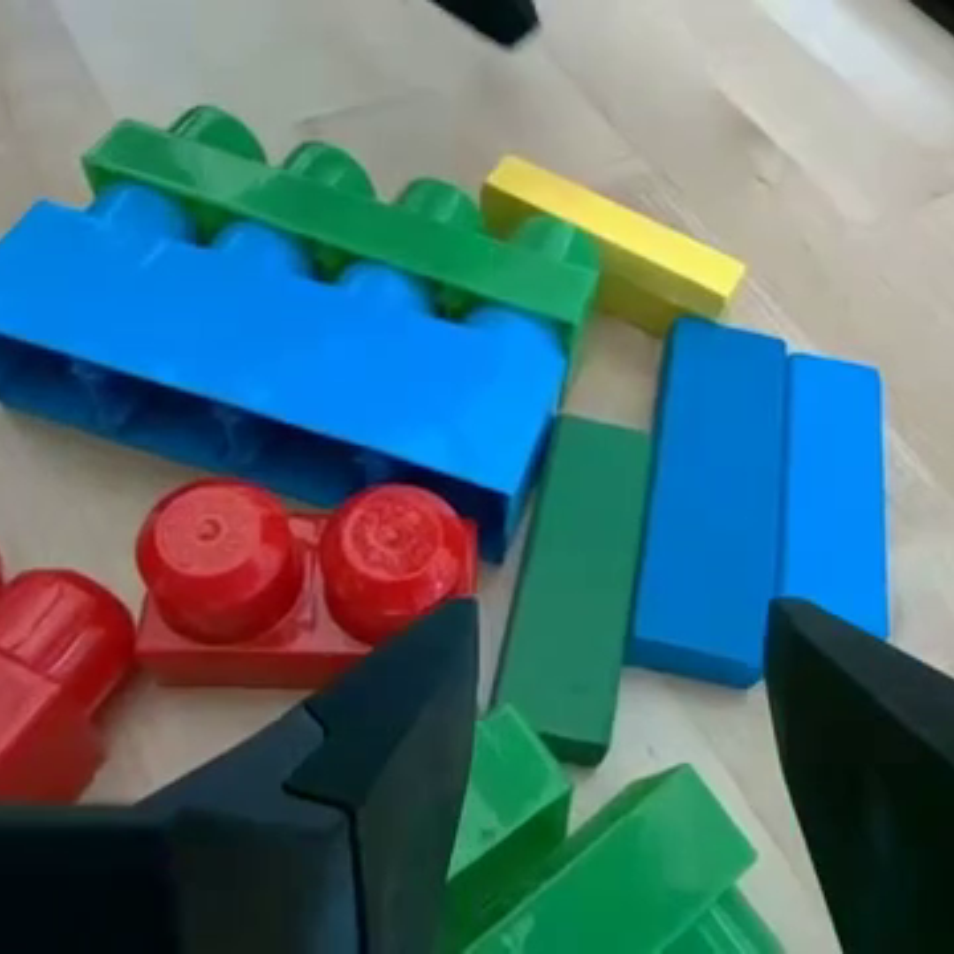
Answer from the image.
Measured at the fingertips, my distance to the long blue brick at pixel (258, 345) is 11 cm.
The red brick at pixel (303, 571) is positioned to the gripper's left.
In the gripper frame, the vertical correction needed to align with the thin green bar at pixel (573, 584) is 3 cm down.
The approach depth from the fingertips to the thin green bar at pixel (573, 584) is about 6 cm.
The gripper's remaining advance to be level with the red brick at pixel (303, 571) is 5 cm.
